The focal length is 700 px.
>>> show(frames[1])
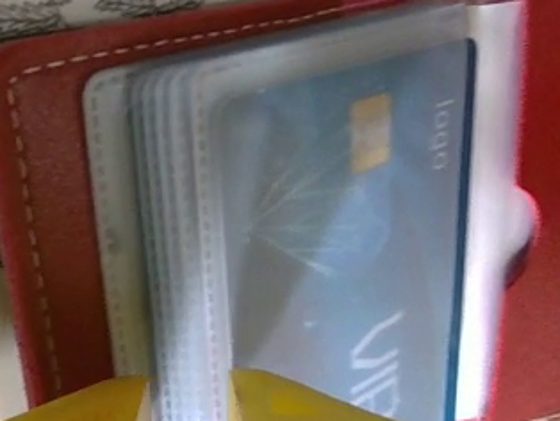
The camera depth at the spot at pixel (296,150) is 94 millimeters.
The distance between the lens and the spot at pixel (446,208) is 124 millimeters.
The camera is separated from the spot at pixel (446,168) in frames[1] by 120 millimeters.
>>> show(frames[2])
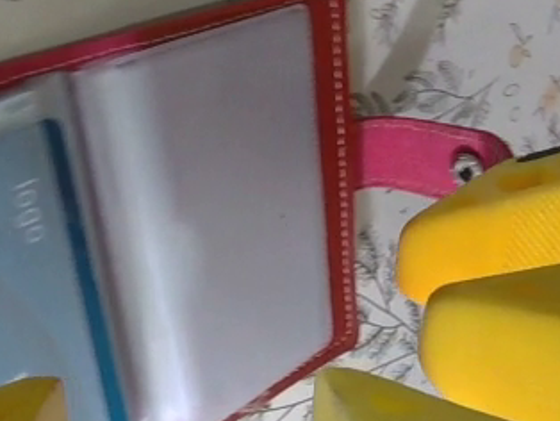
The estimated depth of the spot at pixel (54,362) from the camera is 128 millimeters.
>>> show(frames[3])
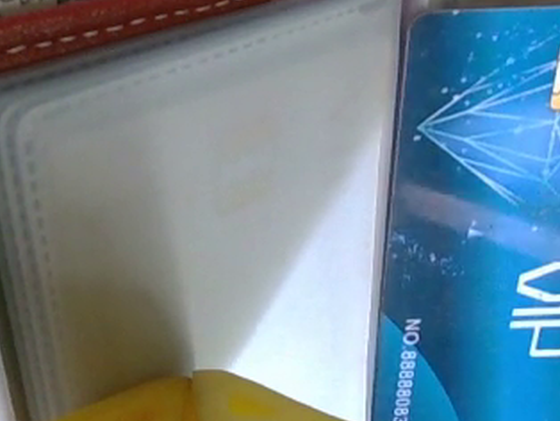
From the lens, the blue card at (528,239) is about 124 millimeters away.
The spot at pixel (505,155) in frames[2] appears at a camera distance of 181 millimeters.
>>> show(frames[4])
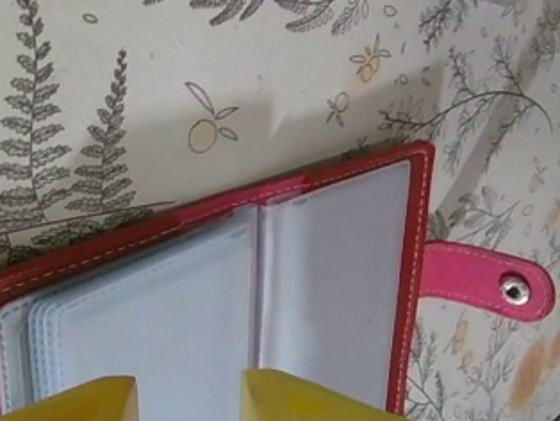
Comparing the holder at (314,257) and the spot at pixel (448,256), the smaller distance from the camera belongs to the holder at (314,257).
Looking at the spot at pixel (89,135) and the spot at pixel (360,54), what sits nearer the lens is the spot at pixel (89,135).
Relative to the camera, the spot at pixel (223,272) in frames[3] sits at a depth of 89 millimeters.
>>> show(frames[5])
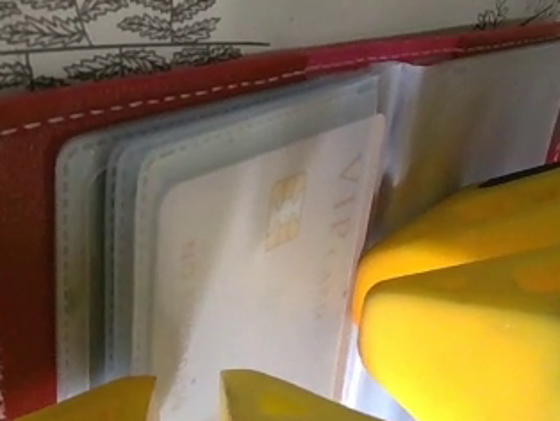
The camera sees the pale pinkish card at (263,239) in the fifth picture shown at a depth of 107 millimeters.
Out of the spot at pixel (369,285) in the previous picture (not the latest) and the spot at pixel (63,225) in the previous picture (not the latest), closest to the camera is the spot at pixel (63,225) in the previous picture (not the latest).
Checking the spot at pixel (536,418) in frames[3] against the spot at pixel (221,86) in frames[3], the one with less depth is the spot at pixel (221,86) in frames[3].
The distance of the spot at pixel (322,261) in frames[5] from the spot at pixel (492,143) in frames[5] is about 62 millimeters.
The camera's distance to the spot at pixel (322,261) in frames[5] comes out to 123 millimeters.
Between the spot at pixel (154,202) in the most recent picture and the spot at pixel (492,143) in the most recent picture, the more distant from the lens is the spot at pixel (492,143) in the most recent picture.
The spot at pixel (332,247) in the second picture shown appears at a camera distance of 191 millimeters.
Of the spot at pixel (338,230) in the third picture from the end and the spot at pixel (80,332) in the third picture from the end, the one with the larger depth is the spot at pixel (338,230) in the third picture from the end.
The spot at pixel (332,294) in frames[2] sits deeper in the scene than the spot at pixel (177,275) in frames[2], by 44 millimeters.
